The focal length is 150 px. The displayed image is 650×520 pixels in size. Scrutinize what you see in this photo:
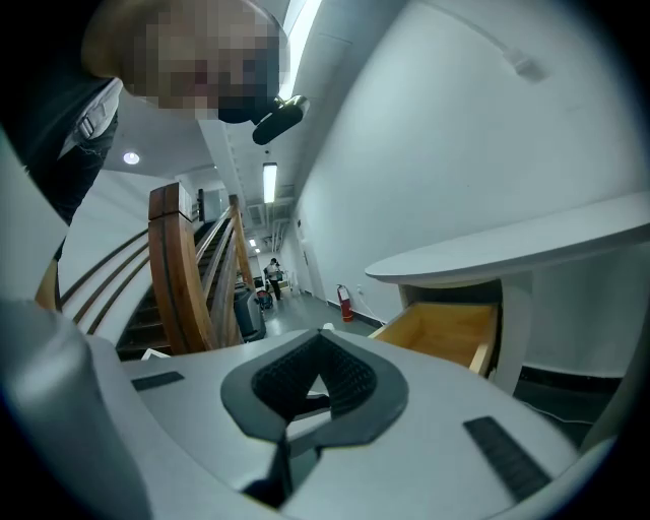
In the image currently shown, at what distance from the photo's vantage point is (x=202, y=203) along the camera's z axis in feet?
13.10

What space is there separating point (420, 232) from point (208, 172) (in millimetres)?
6886

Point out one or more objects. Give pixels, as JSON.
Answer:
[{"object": "drawer", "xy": [448, 330]}]

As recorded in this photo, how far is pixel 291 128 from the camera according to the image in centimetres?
165.3

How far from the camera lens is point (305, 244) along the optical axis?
3291mm

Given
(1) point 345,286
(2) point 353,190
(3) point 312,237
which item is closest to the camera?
(2) point 353,190

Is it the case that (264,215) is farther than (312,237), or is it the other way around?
(264,215)

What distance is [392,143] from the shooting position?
81.7cm

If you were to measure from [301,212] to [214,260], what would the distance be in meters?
2.31

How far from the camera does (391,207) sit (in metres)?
1.00

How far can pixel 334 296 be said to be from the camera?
2482mm

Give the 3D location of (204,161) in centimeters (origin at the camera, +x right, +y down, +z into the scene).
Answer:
(-412.2, -324.5, 390.8)

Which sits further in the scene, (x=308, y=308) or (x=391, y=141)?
(x=308, y=308)

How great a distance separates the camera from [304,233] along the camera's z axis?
126.70 inches

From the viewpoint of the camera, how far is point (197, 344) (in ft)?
1.46

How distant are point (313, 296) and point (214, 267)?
3.06 meters

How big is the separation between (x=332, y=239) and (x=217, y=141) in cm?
184.5

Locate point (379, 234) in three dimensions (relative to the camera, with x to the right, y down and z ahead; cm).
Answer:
(43.3, -18.7, 119.3)
